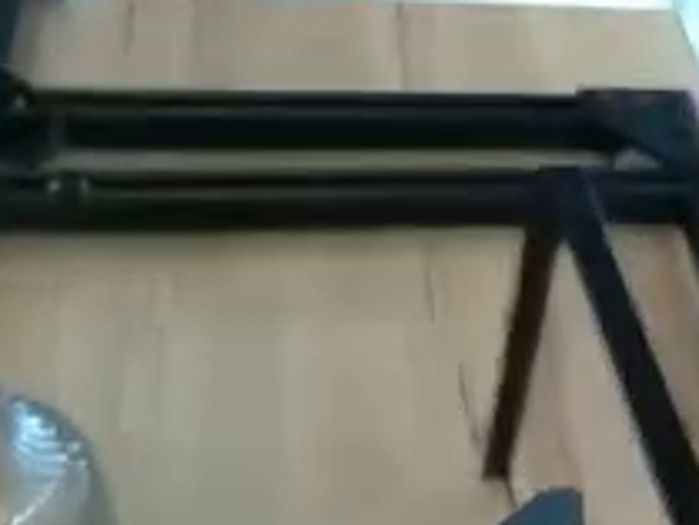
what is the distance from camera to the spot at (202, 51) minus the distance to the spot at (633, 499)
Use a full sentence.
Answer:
The depth of the spot at (202, 51) minus the depth of the spot at (633, 499) comes out to 19.7 centimeters.
